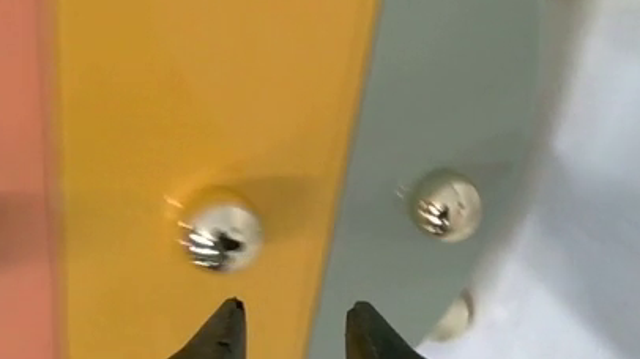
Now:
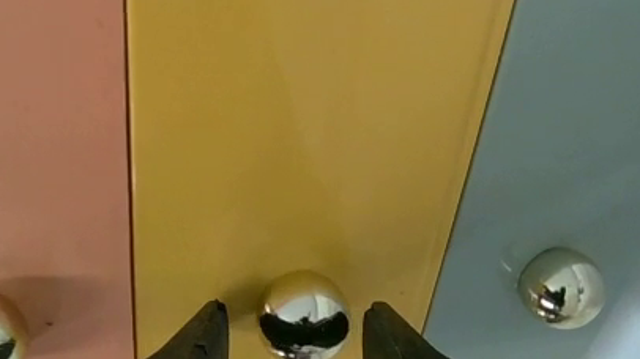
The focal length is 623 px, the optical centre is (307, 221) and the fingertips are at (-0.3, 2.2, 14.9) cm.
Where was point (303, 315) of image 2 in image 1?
[219, 223]
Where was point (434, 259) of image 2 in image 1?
[336, 182]
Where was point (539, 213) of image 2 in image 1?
[423, 139]
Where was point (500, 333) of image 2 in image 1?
[396, 246]
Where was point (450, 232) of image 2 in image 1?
[347, 160]
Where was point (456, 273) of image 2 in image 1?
[355, 196]
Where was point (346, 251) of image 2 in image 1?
[254, 170]
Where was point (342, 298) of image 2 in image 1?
[254, 211]
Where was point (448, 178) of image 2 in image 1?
[341, 118]
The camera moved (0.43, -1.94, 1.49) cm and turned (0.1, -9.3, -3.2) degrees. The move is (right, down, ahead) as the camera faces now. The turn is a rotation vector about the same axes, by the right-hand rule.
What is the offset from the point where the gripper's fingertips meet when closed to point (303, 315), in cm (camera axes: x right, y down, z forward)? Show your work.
Match in image 1: (219, 223)
Lens distortion: small
With the camera's turn undone = (219, 223) rotated by (-0.1, 9.3, 3.2) degrees = (321, 222)
Disparity in y = 222 - 315 = -93 px
Pixels from centre = 222 - 221 = 1 px
Depth = (focal length * move down - pixels from centre * move ahead) / disparity = (623 * (-1.94) - 1 * 1.49) / (-93) = (-1208.62 - 1.49) / (-93) = -1210.11 / (-93) = 13.0 cm
Right of the camera = (x - centre x) * depth / focal length = (303 - 307) * 13.0 / 623 = -0.1 cm
Down from the camera = (y - centre y) * depth / focal length = (315 - 221) * 13.0 / 623 = 2.0 cm
From the fingertips = (right, down, depth) - fingertips = (-0.1, 2.0, 13.0) - (-0.3, 2.2, 14.9) = (0.2, -0.2, -1.9) cm
Between the fingers? maybe
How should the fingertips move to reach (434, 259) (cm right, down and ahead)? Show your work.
Match in image 1: (336, 182)
Lens distortion: small
With the camera's turn undone = (336, 182) rotated by (-0.1, 9.3, 3.2) degrees = (441, 187)
Disparity in y = 187 - 259 = -72 px
Pixels from centre = 187 - 221 = -34 px
Depth = (focal length * move down - pixels from centre * move ahead) / disparity = (623 * (-1.94) - (-34) * 1.49) / (-72) = (-1208.62 - (-50.66)) / (-72) = -1157.96 / (-72) = 16.1 cm
Right of the camera = (x - centre x) * depth / focal length = (434 - 307) * 16.1 / 623 = 3.3 cm
Down from the camera = (y - centre y) * depth / focal length = (259 - 221) * 16.1 / 623 = 1.0 cm
From the fingertips = (right, down, depth) - fingertips = (3.3, 1.0, 16.1) - (-0.3, 2.2, 14.9) = (3.6, -1.2, 1.2) cm
Between the fingers? no
